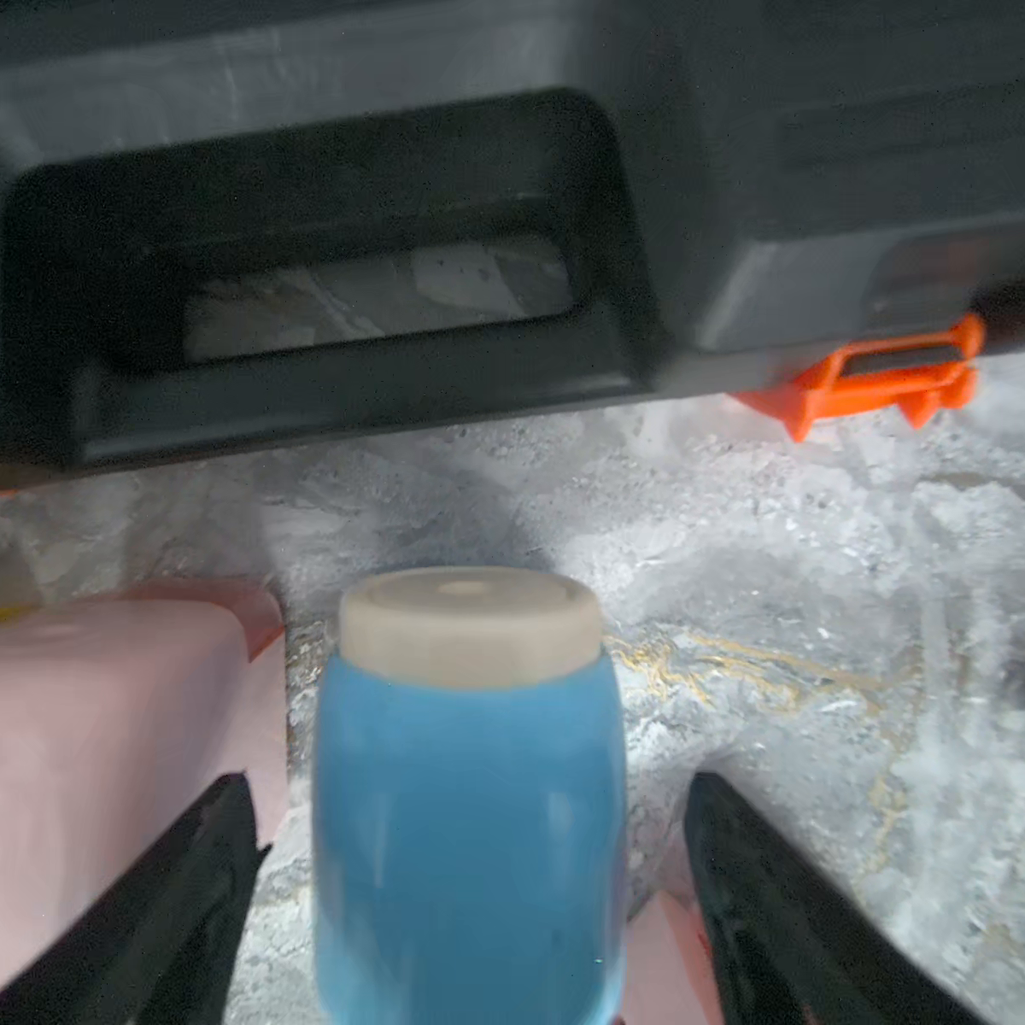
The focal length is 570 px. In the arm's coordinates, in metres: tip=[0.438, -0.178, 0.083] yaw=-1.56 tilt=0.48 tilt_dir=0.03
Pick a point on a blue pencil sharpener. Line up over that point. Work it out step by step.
Blue pencil sharpener: at (468, 860)
Spot straight below the gripper: (472, 809)
Offset right in the image ≈ 0.000 m
Offset up in the image ≈ -0.001 m
Image right, in the arm's axes = (cos(yaw), sin(yaw)) = (cos(-1.56), sin(-1.56)) = (0.011, -1.000)
Image up, in the arm's axes = (-sin(yaw), cos(yaw)) = (1.000, 0.011)
Move = offset right · image right + offset up · image up = 0.000 · (0.011, -1.000) + (-0.001) · (1.000, 0.011) = (-0.001, 0.000) m
New position = tip + move = (0.438, -0.178) + (-0.001, 0.000) = (0.437, -0.178) m
Distance to move = √((-0.001)² + 0.000²) = 0.001 m
Lined up before moving (within 0.02 m)? 0.001 < 0.02, so yes
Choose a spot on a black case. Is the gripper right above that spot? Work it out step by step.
Black case: at (284, 177)
Spot straight below the gripper: (472, 809)
Offset right in the image ≈ -0.035 m
Offset up in the image ≈ 0.105 m
Image right, in the arm's axes = (cos(yaw), sin(yaw)) = (cos(-1.56), sin(-1.56)) = (0.011, -1.000)
Image up, in the arm's axes = (-sin(yaw), cos(yaw)) = (1.000, 0.011)
Move = offset right · image right + offset up · image up = -0.035 · (0.011, -1.000) + 0.105 · (1.000, 0.011) = (0.105, 0.036) m
New position = tip + move = (0.438, -0.178) + (0.105, 0.036) = (0.543, -0.142) m
Distance to move = √(0.105² + 0.036²) = 0.111 m
Lined up (within 0.02 m)? 0.111 ≥ 0.02, so no
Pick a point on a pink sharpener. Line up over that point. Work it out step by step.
Pink sharpener: at (38, 762)
Spot straight below the gripper: (472, 809)
Offset right in the image ≈ -0.069 m
Offset up in the image ≈ 0.010 m
Image right, in the arm's axes = (cos(yaw), sin(yaw)) = (cos(-1.56), sin(-1.56)) = (0.011, -1.000)
Image up, in the arm's axes = (-sin(yaw), cos(yaw)) = (1.000, 0.011)
Move = offset right · image right + offset up · image up = -0.069 · (0.011, -1.000) + 0.010 · (1.000, 0.011) = (0.009, 0.069) m
New position = tip + move = (0.438, -0.178) + (0.009, 0.069) = (0.447, -0.109) m
Distance to move = √(0.009² + 0.069²) = 0.070 m
Lined up before moving (within 0.02 m)? 0.070 ≥ 0.02, so no
